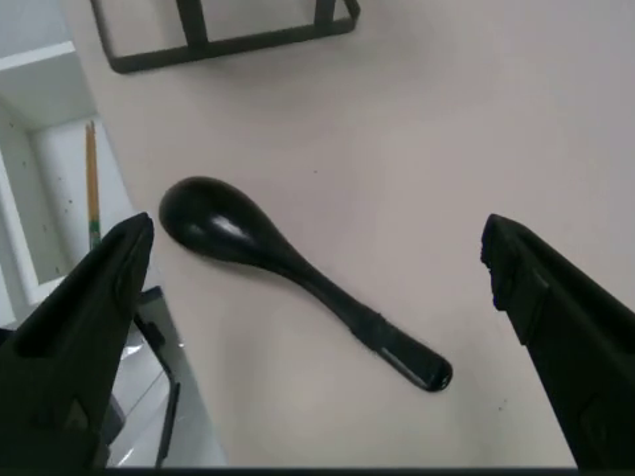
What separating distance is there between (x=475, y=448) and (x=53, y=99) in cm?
65.8

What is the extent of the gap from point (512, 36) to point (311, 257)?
0.211 m

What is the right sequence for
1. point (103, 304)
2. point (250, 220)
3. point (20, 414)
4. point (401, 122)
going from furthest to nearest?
point (401, 122) → point (250, 220) → point (103, 304) → point (20, 414)

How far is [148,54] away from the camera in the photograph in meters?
0.226

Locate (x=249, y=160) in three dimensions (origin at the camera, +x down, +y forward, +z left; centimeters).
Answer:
(-4.1, 22.8, 3.7)

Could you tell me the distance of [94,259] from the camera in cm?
9.3

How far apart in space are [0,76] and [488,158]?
1.911 feet

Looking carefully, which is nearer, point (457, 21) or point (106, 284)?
point (106, 284)

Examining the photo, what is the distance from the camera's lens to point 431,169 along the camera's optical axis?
24.9 cm

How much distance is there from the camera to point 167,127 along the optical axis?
225 mm

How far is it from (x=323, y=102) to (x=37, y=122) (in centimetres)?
56.3

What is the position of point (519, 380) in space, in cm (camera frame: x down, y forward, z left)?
(7.2, 22.2, -10.1)

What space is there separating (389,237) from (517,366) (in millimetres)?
92

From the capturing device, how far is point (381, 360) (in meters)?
0.210

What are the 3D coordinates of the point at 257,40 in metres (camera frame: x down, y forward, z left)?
(-0.114, 0.245, 0.035)

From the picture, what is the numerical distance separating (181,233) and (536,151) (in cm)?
21.4

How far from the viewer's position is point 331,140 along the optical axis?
0.241 meters

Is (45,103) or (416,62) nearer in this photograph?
(416,62)

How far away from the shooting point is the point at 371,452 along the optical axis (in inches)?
7.75

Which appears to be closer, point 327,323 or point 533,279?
point 533,279

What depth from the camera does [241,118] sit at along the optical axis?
23.5 centimetres

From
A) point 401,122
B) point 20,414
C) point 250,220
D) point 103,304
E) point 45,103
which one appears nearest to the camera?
point 20,414

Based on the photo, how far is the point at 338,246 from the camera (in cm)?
22.3
